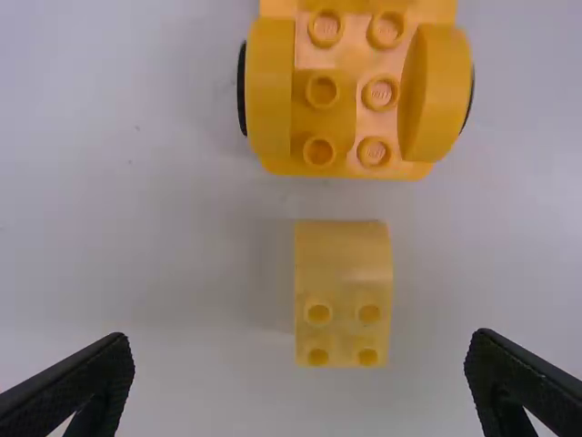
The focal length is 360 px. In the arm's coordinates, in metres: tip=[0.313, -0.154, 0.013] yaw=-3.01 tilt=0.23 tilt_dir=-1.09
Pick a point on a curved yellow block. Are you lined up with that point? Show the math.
Curved yellow block: pixel (345, 291)
Where the gripper would land: (304, 316)
Error right in the image ≈ 0.013 m
Error up in the image ≈ 0.007 m
Image right, in the arm's axes = (cos(yaw), sin(yaw)) = (cos(-3.01), sin(-3.01)) = (-0.991, -0.131)
Image up, in the arm's axes = (-sin(yaw), cos(yaw)) = (0.131, -0.991)
Move = error right · image right + error up · image up = 0.013 · (-0.991, -0.131) + 0.007 · (0.131, -0.991) = (-0.012, -0.009) m
New position = tip + move = (0.313, -0.154) + (-0.012, -0.009) = (0.301, -0.163) m
Length of the move = √((-0.012)² + (-0.009)²) = 0.015 m
Lined up (within 0.02 m)? 0.015 < 0.02, so yes
